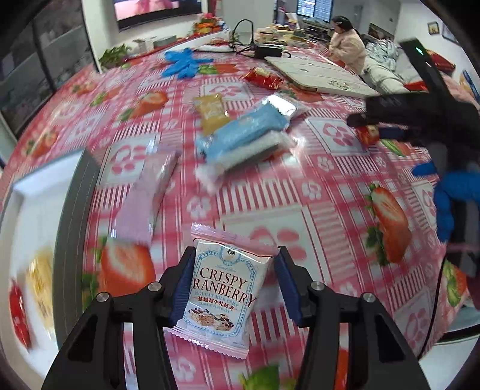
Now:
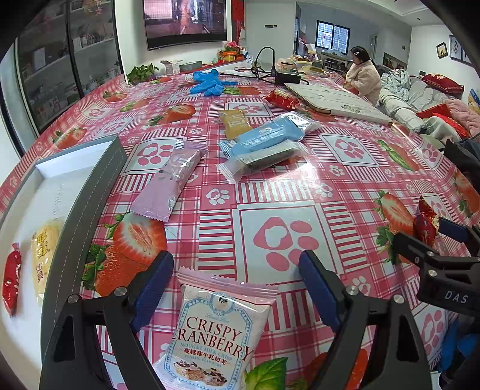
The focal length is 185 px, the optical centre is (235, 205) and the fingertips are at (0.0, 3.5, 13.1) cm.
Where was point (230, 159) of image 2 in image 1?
[209, 162]
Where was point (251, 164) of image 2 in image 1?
[231, 168]
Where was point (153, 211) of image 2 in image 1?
[134, 234]
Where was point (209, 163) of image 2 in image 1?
[187, 166]
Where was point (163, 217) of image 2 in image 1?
[146, 239]
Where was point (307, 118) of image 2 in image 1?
[292, 101]
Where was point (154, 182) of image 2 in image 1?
[130, 199]
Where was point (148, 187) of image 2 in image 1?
[125, 206]
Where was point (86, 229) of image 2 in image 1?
[74, 256]
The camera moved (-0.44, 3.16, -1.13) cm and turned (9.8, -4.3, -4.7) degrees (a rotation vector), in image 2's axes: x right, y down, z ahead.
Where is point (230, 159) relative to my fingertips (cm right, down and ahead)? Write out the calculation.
In image 1: (209, 162)
Lens distortion: small
With the camera's turn undone = (209, 162) rotated by (-9.8, 4.3, 4.7) degrees = (226, 193)
Parallax in y = 193 − 159 = 34 px
Pixels from centre = 193 − 205 = -12 px
Depth = (focal length × move down − pixels from centre × move ahead) / parallax = (185 × 3.16 − (-12) × (-1.13)) / 34 = (584.6 − 13.56) / 34 = 571.04 / 34 = 16.8 cm
Right of the camera = (x − centre x) × depth / focal length = (230 − 235) × 16.8 / 185 = -0.5 cm
Down from the camera = (y − centre y) × depth / focal length = (159 − 205) × 16.8 / 185 = -4.2 cm
Offset = (right, down, depth) − fingertips = (-0.5, -4.2, 16.8) − (0.0, 3.5, 13.1) = (-0.5, -7.7, 3.7) cm
Between the fingers? no
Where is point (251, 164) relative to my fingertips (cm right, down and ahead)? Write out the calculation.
In image 1: (231, 168)
Lens distortion: small
With the camera's turn undone = (231, 168) rotated by (-9.8, 4.3, 4.7) degrees = (247, 200)
Parallax in y = 200 − 164 = 36 px
Pixels from centre = 200 − 205 = -5 px
Depth = (focal length × move down − pixels from centre × move ahead) / parallax = (185 × 3.16 − (-5) × (-1.13)) / 36 = (584.6 − 5.65) / 36 = 578.95 / 36 = 16.1 cm
Right of the camera = (x − centre x) × depth / focal length = (251 − 235) × 16.1 / 185 = 1.4 cm
Down from the camera = (y − centre y) × depth / focal length = (164 − 205) × 16.1 / 185 = -3.6 cm
Offset = (right, down, depth) − fingertips = (1.4, -3.6, 16.1) − (0.0, 3.5, 13.1) = (1.4, -7.1, 3.0) cm
Between the fingers? no
